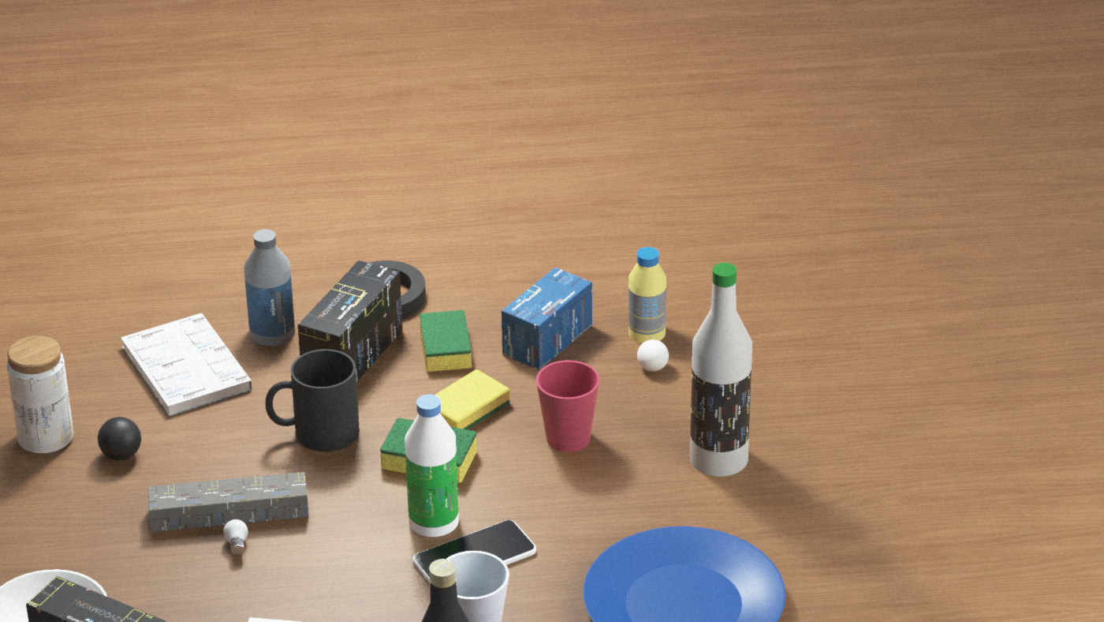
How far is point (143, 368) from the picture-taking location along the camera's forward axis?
397.8 centimetres

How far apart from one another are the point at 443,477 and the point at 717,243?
748 millimetres

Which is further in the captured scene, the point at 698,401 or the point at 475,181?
the point at 475,181

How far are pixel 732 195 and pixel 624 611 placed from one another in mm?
937

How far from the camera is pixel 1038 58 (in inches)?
182.72

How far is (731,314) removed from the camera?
3.685m

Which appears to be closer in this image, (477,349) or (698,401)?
(698,401)

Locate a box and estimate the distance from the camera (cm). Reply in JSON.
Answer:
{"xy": [356, 316], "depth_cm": 392.8}

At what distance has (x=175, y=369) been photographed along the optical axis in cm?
397.6

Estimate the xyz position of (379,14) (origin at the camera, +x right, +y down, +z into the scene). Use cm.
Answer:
(-28.0, -48.1, 477.2)

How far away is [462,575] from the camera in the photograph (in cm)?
356.5

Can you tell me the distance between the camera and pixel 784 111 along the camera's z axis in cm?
452.1

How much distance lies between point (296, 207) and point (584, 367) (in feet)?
2.210

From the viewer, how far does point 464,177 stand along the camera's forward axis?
4.380m

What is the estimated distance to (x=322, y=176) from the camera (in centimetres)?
438.7

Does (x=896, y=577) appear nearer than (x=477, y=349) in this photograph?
Yes

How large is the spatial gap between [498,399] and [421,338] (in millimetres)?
191

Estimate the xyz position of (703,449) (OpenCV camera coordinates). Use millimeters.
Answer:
(196, 179, 3789)
